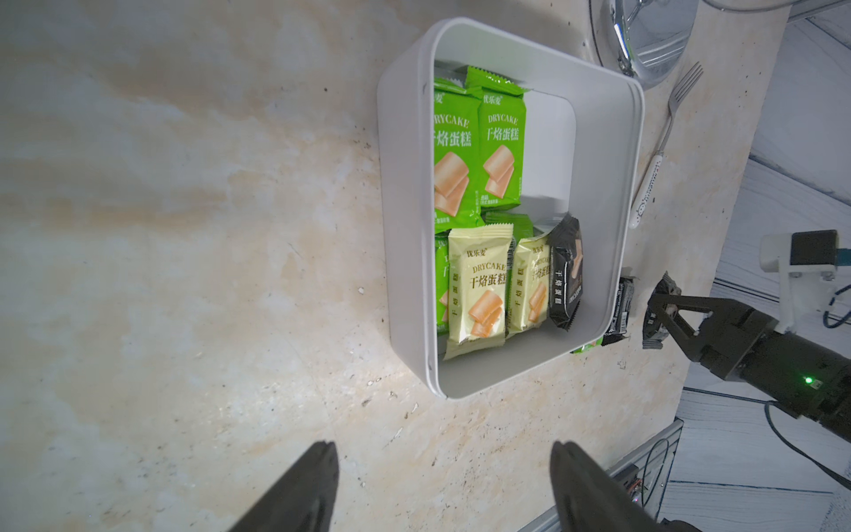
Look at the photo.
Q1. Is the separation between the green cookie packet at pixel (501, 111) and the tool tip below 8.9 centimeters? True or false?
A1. False

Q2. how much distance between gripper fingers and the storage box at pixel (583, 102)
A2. 25.0 centimeters from the fingertips.

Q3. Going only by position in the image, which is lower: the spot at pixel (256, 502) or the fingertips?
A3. The spot at pixel (256, 502) is lower in the image.

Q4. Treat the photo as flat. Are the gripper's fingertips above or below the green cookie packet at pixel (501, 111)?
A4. In the photo, the gripper's fingertips are below the green cookie packet at pixel (501, 111).

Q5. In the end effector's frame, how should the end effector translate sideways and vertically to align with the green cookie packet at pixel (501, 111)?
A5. Go 4.3 centimeters right and 9.0 centimeters up.

